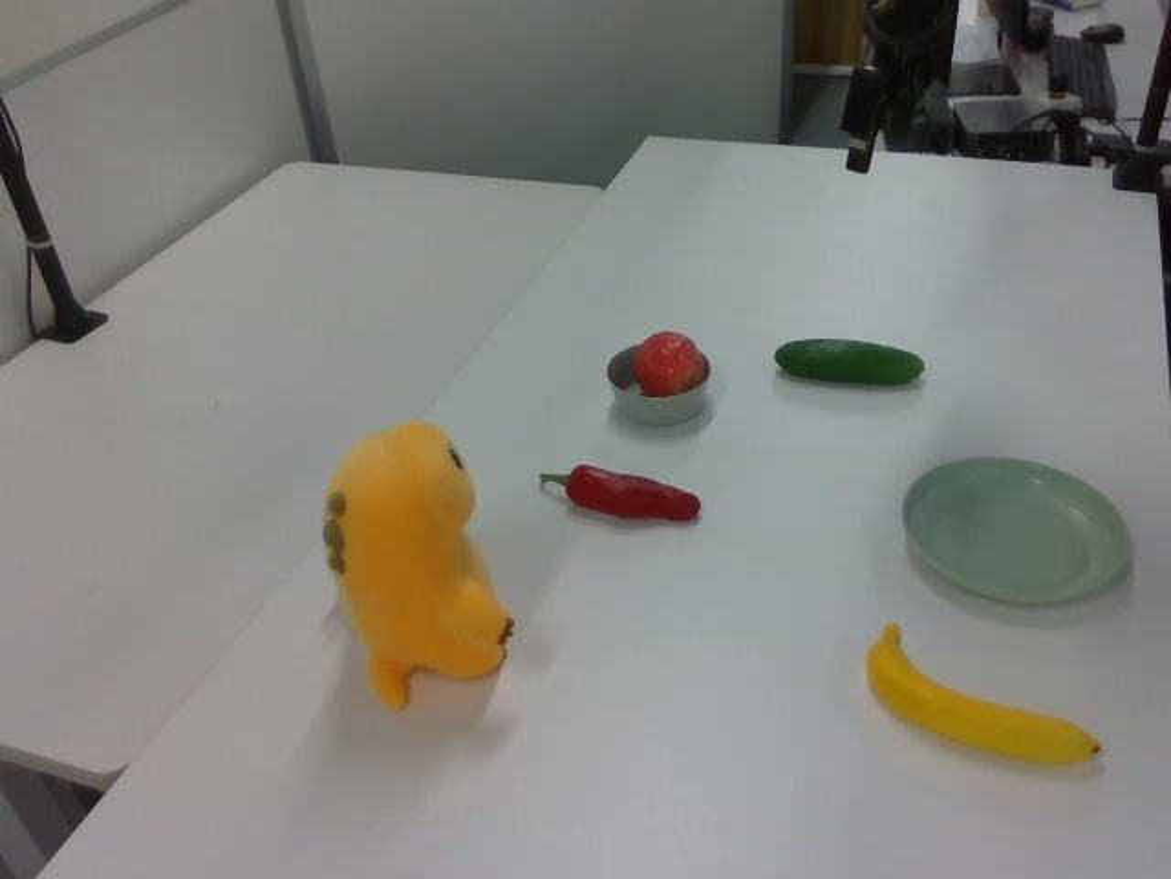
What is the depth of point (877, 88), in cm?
97.8
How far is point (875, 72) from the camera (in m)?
0.97
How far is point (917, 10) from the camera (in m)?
0.96
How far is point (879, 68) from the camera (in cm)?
98.6
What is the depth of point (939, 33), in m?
0.98
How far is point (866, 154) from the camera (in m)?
1.04
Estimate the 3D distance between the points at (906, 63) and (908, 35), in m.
0.04
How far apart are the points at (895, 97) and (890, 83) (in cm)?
1.5
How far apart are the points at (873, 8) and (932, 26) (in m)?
0.05
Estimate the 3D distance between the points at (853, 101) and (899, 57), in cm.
5.7
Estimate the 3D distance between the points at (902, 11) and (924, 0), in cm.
1.9
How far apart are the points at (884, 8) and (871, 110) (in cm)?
8.6
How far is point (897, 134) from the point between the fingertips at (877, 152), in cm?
4.4
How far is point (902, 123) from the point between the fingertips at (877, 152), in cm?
4.7
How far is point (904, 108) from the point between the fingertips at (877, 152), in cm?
5.3
